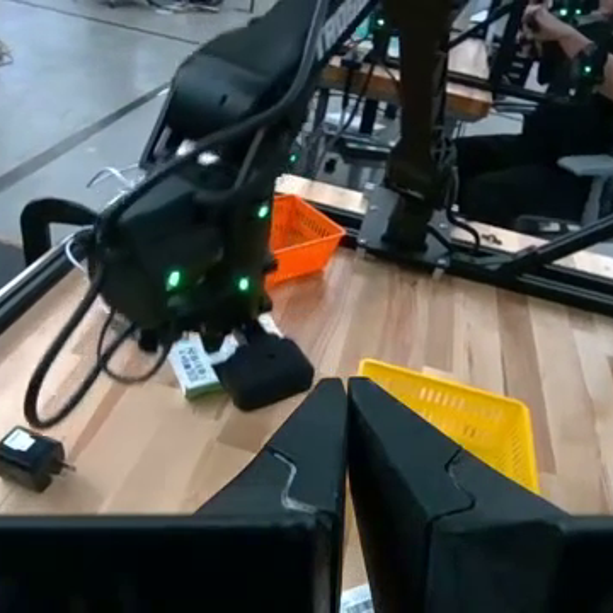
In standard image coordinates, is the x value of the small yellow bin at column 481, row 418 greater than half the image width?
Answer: Yes.
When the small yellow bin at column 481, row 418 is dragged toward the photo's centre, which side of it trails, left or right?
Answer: Right.
